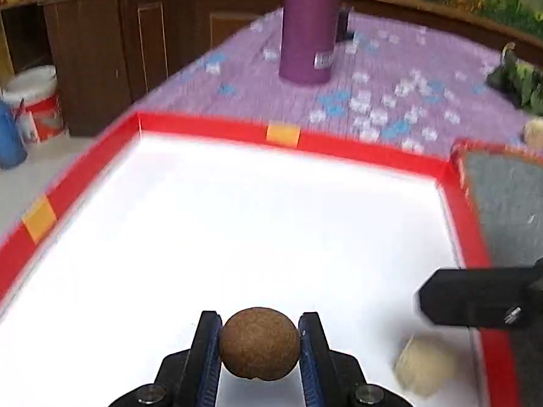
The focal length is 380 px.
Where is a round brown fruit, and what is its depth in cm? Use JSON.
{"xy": [259, 344], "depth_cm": 10.9}
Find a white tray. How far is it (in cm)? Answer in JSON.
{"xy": [294, 214], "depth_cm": 24.2}
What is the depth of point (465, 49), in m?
0.611
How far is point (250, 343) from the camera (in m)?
0.109
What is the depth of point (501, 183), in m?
0.280
